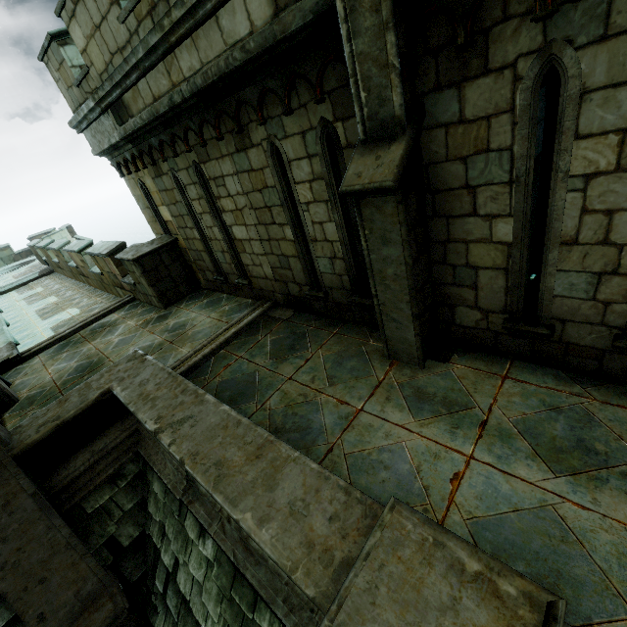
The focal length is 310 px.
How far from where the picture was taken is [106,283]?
11406 mm

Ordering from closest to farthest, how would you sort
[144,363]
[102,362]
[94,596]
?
1. [94,596]
2. [144,363]
3. [102,362]

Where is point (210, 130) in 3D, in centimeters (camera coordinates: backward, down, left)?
(-513, -299, 169)

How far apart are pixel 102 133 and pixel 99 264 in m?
4.63

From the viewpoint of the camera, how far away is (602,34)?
2133 millimetres

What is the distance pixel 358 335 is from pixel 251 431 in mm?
2566

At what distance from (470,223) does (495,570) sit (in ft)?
9.73

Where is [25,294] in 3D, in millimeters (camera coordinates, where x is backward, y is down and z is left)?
(-16062, -979, 14732)

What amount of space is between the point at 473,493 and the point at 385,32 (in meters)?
4.05

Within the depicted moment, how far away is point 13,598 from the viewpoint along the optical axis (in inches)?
133

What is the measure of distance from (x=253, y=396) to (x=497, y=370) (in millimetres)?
3307

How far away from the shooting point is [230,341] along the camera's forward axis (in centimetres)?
614

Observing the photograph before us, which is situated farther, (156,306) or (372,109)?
(156,306)

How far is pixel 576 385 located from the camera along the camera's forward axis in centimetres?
340

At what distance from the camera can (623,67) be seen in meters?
2.15

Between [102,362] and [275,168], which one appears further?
[102,362]

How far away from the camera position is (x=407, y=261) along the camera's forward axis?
340 cm

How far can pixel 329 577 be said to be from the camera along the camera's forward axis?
2027 millimetres

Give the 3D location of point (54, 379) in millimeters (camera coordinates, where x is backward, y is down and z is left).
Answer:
(-6742, 1422, 5573)

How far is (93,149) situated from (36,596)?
8794mm

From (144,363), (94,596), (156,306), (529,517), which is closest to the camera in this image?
(529,517)

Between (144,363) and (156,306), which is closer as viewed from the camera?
(144,363)

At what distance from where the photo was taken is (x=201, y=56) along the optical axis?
13.5ft
